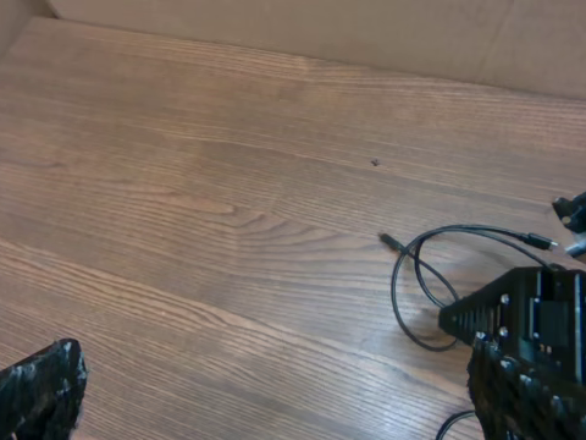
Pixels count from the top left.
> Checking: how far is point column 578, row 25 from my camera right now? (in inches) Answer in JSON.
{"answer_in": 17.0}
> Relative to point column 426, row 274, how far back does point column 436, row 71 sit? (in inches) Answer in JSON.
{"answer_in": 3.9}
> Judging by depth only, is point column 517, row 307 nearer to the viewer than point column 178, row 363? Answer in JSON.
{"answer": true}
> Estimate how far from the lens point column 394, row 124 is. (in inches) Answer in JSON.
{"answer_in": 20.4}
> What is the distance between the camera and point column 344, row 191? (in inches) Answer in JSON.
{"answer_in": 19.0}
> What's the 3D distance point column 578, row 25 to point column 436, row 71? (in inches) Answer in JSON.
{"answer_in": 6.1}
